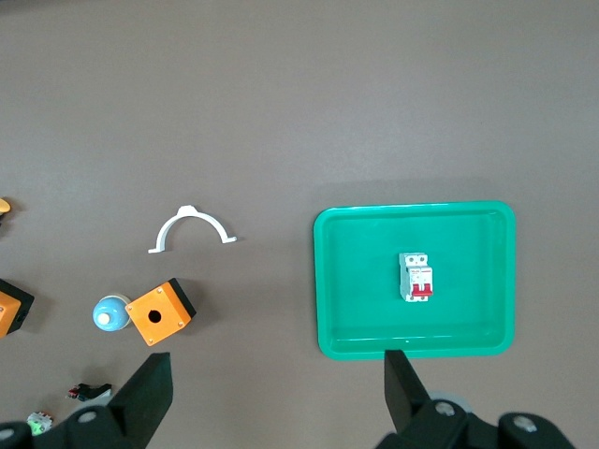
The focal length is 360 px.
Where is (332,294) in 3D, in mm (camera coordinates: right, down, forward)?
(54, 119, 634)

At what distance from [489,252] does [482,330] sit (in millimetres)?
140

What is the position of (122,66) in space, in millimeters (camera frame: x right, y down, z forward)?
(-305, -270, 609)

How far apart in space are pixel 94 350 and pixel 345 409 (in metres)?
0.470

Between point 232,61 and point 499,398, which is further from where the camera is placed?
point 499,398

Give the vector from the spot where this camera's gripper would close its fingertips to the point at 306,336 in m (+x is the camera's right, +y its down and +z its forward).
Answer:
(0.019, 0.136, 0.479)

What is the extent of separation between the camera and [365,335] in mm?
640

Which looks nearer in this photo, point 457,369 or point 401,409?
point 401,409

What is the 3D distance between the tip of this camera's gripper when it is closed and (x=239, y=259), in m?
0.480

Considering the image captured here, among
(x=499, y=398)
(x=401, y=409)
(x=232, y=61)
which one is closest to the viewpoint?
(x=401, y=409)

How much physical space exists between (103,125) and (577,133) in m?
0.803

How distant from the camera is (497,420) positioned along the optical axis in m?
0.647

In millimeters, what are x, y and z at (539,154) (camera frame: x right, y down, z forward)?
(400, -120, 604)

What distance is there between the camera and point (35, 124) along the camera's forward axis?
2.041ft

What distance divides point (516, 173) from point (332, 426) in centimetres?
55.0

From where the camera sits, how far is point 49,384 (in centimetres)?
66.4

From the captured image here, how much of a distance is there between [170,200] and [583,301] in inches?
29.07

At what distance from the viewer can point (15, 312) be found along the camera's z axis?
23.93 inches

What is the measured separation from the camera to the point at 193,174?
0.622 meters

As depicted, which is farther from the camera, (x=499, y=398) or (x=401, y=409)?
(x=499, y=398)

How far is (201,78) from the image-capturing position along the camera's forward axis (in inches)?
23.92

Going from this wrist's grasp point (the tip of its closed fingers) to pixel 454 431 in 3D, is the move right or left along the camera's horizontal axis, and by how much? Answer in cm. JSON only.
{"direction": "right", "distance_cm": 5.1}

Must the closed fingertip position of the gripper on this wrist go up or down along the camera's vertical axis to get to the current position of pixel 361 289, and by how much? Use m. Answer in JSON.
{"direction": "down", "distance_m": 0.051}

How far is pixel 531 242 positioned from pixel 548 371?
0.772 feet

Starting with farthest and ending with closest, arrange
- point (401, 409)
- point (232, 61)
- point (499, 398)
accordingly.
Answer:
point (499, 398), point (232, 61), point (401, 409)

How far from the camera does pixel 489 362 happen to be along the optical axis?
638 mm

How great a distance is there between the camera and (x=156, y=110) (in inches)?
24.19
